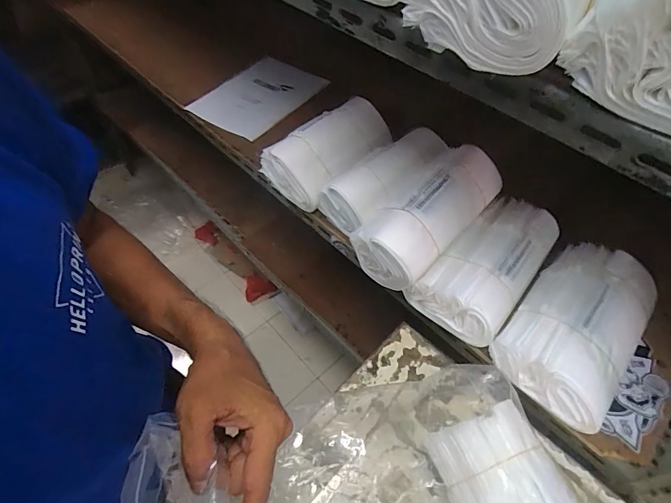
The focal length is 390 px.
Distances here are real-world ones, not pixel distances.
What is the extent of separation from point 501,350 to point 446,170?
0.287 m

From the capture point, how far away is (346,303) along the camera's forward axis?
3.436 feet

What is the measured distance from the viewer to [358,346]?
101.7cm

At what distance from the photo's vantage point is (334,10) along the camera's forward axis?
461 millimetres

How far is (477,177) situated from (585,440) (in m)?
0.401

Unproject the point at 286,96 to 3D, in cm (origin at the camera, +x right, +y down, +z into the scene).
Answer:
(-12.4, -38.9, 98.7)

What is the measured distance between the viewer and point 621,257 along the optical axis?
0.598 meters

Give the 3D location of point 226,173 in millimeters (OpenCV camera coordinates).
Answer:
(-337, -241, 1219)

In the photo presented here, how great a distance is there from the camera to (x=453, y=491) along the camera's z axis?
0.469m

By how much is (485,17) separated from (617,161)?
0.162 metres

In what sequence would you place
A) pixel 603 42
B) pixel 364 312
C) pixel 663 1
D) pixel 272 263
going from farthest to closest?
pixel 272 263 → pixel 364 312 → pixel 603 42 → pixel 663 1

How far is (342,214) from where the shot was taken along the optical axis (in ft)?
2.269

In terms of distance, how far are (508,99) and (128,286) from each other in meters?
0.397

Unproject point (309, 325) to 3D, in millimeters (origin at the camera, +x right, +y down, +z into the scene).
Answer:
(-99, 280, 1495)

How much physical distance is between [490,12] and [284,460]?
511 millimetres

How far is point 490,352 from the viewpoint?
582mm

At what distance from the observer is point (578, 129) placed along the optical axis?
34.3cm

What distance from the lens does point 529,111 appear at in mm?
366

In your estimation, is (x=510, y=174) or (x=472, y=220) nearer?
(x=472, y=220)

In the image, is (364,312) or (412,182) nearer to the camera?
(412,182)

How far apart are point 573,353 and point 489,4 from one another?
0.419m

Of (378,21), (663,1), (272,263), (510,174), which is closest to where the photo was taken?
(663,1)

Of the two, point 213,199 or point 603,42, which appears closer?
point 603,42
